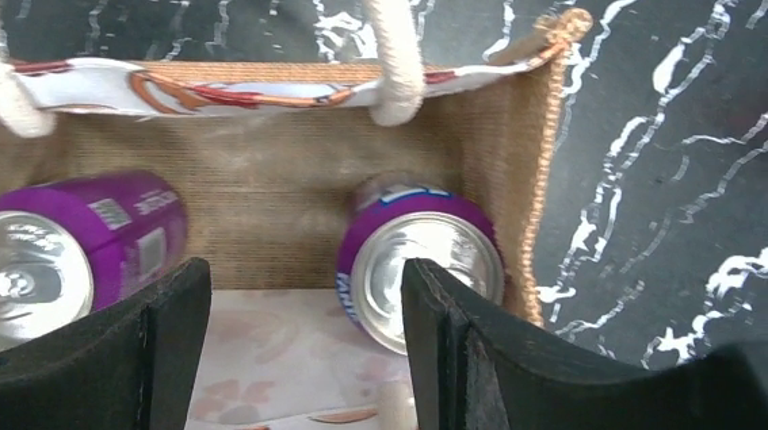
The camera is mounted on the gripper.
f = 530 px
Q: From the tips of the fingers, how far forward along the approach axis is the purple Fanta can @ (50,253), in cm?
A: approximately 2.6 cm
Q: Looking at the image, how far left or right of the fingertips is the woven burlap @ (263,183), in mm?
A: left: 30 mm
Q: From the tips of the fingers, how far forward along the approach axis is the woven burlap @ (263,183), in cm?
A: approximately 11.8 cm
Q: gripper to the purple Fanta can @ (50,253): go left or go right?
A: left
